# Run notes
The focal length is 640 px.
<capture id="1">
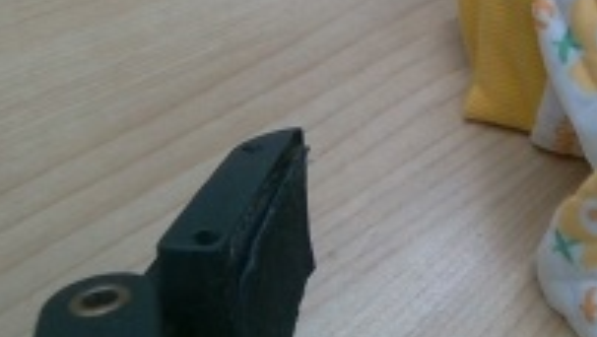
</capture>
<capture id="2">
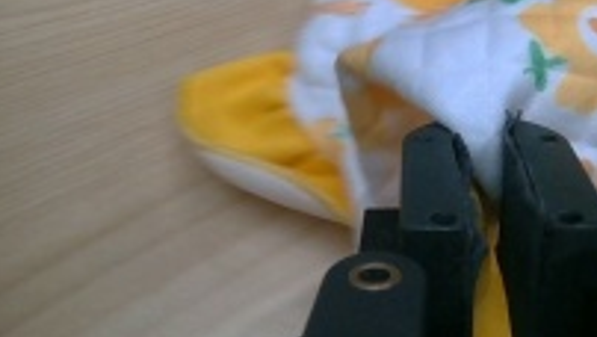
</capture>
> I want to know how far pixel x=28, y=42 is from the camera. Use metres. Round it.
0.22
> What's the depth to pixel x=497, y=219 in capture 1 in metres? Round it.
0.18
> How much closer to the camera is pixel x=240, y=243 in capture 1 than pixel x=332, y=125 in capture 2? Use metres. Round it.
0.11
